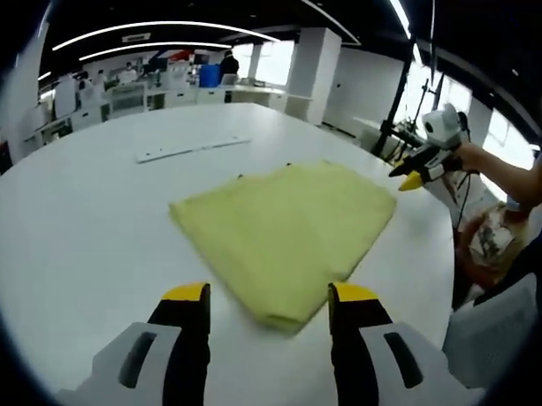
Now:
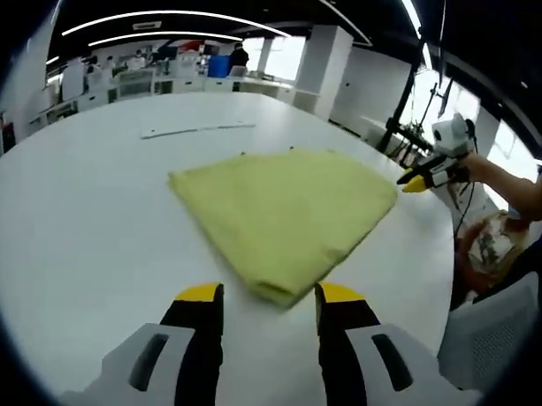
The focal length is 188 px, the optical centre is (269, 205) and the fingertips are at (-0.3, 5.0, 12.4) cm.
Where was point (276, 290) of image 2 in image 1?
[283, 319]
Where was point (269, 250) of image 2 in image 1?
[273, 279]
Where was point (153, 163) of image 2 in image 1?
[151, 191]
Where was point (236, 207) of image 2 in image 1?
[238, 237]
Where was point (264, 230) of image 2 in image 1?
[267, 259]
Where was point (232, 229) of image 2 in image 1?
[236, 258]
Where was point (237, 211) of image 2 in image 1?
[240, 241]
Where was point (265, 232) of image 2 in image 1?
[268, 261]
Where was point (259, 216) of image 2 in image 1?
[261, 244]
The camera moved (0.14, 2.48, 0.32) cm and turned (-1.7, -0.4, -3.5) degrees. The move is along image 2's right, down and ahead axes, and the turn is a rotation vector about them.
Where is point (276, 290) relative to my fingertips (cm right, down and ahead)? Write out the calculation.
Match in image 1: (283, 319)
Lens distortion: too large to triangulate
Depth by eye ≈ 13.4 cm
Right of the camera ≈ 0.6 cm
Down from the camera ≈ 6.5 cm
From the fingertips = (right, down, depth) - fingertips = (0.6, 6.5, 13.4) - (-0.3, 5.0, 12.4) = (0.9, 1.5, 1.0) cm
Between the fingers? maybe
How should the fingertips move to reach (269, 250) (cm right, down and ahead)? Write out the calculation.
Match in image 1: (273, 279)
Lens distortion: too large to triangulate
Depth by eye ≈ 16.9 cm
Right of the camera = (x - centre x) · depth / focal length = (269 - 269) · 16.9 / 188 = 0.0 cm
Down from the camera = (y - centre y) · depth / focal length = (250 - 205) · 16.9 / 188 = 4.0 cm
From the fingertips = (right, down, depth) - fingertips = (0.0, 4.0, 16.9) - (-0.3, 5.0, 12.4) = (0.3, -1.0, 4.5) cm
Between the fingers? no
